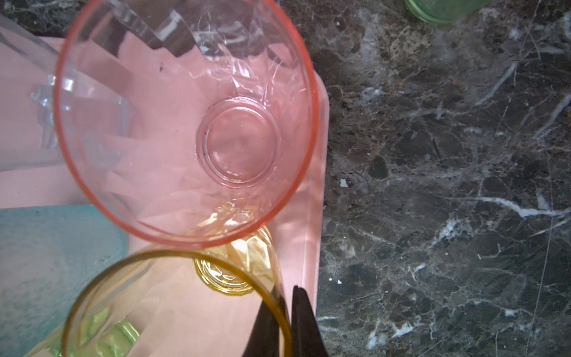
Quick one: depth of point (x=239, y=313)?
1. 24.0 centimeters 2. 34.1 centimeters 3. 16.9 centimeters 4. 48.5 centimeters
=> 3
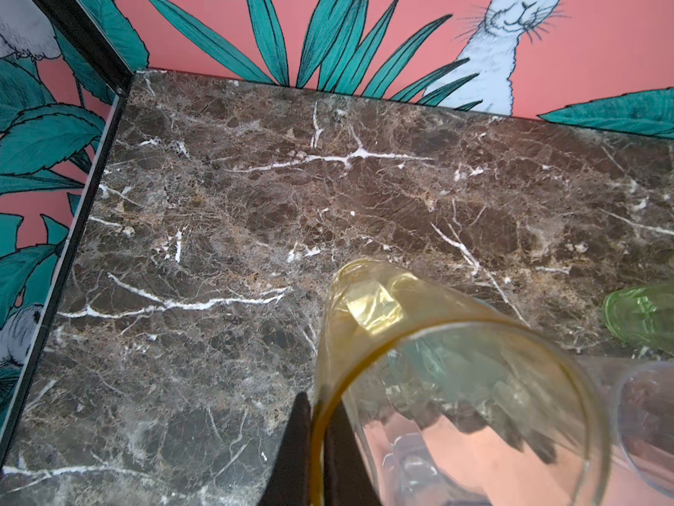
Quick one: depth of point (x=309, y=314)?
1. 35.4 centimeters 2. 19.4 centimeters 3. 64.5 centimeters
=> 1
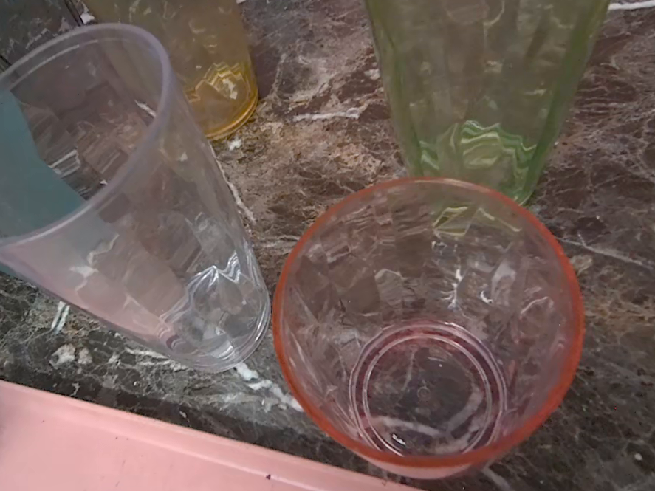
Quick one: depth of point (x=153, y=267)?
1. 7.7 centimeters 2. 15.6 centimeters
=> 2
